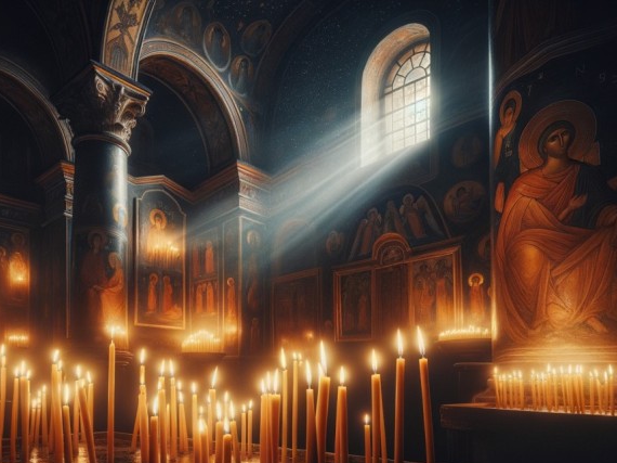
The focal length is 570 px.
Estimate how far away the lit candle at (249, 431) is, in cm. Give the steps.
Endpoints: (249, 400), (249, 456)
True size ≈ 26.7 cm
Size in pixels = 456 - 400 = 56 px
Depth = focal length × true size / size in pixels = 570 × 26.7 / 56 = 271.8 cm
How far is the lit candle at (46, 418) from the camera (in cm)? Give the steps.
Endpoints: (46, 384), (46, 445)
True size ≈ 33.3 cm
Size in pixels = 445 - 384 = 61 px
Depth = focal length × true size / size in pixels = 570 × 33.3 / 61 = 311.2 cm
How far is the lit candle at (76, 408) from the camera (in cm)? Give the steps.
Endpoints: (76, 365), (76, 449)
True size ≈ 37.0 cm
Size in pixels = 449 - 365 = 84 px
Depth = focal length × true size / size in pixels = 570 × 37.0 / 84 = 251.1 cm
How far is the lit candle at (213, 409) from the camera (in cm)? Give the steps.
Endpoints: (215, 366), (210, 452)
True size ≈ 37.1 cm
Size in pixels = √((215 - 210)² + (452 - 366)²) = 86 px
Depth = focal length × true size / size in pixels = 570 × 37.1 / 86 = 245.9 cm
